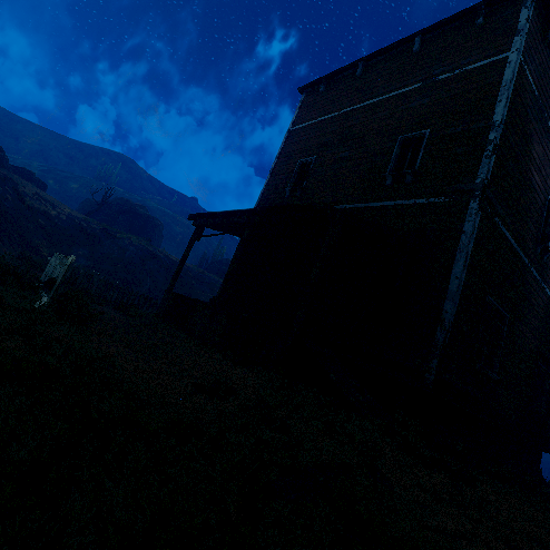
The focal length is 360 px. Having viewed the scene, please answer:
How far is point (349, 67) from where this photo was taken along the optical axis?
42.5 ft

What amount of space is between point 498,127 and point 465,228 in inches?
100

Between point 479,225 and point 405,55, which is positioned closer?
point 479,225

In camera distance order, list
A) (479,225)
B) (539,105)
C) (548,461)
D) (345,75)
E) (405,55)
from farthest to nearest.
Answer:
(548,461) > (345,75) > (405,55) > (539,105) > (479,225)

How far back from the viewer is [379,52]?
12.0 m

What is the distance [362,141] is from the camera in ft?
36.1

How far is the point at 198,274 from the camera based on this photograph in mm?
33042

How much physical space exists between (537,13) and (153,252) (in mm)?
27885

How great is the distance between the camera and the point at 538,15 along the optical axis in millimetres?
9162

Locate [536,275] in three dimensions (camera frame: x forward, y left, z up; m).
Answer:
(10.22, -6.98, 0.05)

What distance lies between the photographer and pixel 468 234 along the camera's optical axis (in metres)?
7.56

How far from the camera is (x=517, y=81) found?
8.60 m

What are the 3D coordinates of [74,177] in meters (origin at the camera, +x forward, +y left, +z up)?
(63.00, 37.97, 18.43)

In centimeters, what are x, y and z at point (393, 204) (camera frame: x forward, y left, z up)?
(918, -297, 183)

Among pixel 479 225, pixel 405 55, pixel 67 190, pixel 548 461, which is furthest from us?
pixel 67 190

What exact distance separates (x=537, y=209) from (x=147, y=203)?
6325 centimetres

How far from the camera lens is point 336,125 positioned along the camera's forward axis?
12301mm

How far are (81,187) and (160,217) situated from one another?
15264 millimetres

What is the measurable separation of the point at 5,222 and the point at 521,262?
26.9 meters

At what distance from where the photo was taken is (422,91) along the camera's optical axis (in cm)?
1008

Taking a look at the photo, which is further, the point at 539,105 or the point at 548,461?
the point at 548,461

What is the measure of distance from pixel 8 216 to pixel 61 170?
2016 inches

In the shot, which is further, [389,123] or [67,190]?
[67,190]
